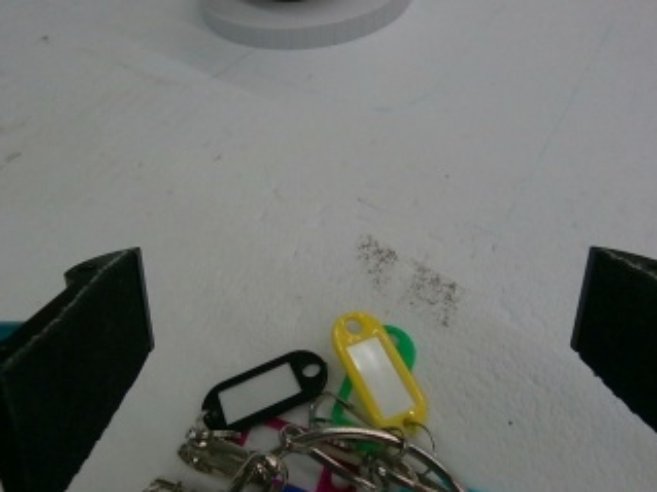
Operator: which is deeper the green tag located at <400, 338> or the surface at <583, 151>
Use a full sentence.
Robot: Of the green tag located at <400, 338> and the surface at <583, 151>, the one farther from the camera is the surface at <583, 151>.
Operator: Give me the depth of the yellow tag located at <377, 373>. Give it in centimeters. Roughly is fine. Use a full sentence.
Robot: The camera sees the yellow tag located at <377, 373> at a depth of 16 centimeters.
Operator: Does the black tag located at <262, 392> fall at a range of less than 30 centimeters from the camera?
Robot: Yes.
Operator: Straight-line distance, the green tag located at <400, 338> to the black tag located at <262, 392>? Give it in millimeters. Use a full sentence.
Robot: A straight line from the green tag located at <400, 338> to the black tag located at <262, 392> would be 56 millimeters long.
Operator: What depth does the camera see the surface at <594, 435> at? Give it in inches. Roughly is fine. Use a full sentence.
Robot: Measured from the camera, the surface at <594, 435> is 6 inches away.
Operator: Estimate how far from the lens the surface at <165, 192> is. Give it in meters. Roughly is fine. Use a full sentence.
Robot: The surface at <165, 192> lies at roughly 0.23 meters from the camera.
